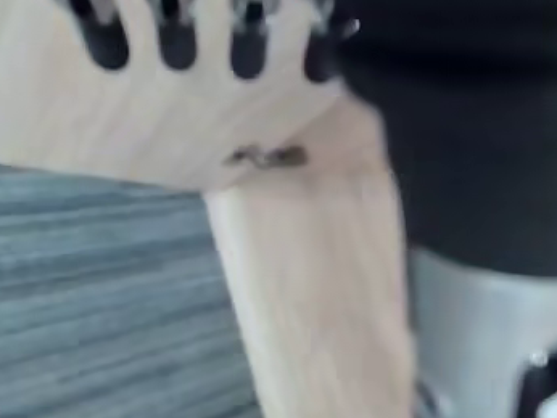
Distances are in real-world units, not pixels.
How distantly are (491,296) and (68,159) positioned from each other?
519 mm

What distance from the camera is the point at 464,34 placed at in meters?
0.044

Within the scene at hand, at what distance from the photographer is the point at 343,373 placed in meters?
0.657

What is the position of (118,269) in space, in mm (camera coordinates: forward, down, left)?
(592, 72, 196)

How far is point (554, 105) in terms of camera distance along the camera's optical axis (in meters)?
0.042

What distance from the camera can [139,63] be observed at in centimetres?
35.9

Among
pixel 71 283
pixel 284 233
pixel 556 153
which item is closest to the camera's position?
pixel 556 153

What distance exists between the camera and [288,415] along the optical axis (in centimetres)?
61.6

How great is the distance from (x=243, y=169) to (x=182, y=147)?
0.341ft

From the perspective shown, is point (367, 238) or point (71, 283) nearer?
point (71, 283)

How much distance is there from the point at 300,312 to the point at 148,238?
0.721ft

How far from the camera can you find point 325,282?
2.258 feet

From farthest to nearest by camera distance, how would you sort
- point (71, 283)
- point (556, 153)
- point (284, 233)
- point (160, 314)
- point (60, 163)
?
1. point (284, 233)
2. point (160, 314)
3. point (71, 283)
4. point (60, 163)
5. point (556, 153)

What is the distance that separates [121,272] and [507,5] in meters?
0.598

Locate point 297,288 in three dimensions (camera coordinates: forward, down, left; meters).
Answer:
(0.659, 0.104, -0.024)

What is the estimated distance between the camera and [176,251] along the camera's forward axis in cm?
64.2

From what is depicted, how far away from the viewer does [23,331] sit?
51.3 cm

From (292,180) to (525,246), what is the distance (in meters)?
0.642

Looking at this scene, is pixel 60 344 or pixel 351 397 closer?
pixel 60 344

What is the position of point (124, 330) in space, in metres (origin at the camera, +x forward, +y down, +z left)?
(0.573, 0.141, 0.181)

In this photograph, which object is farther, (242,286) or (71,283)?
(242,286)

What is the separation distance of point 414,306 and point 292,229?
2.047 ft

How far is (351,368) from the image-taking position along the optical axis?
66.6cm
